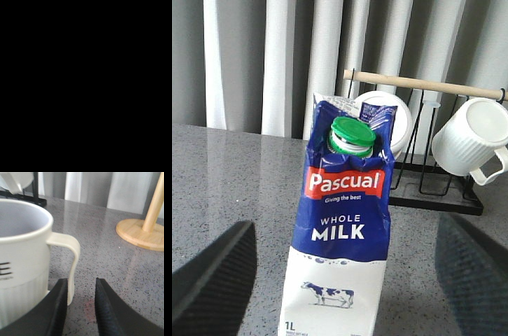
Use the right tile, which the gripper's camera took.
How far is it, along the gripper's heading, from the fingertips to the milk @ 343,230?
0.099 metres

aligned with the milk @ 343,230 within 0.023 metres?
No

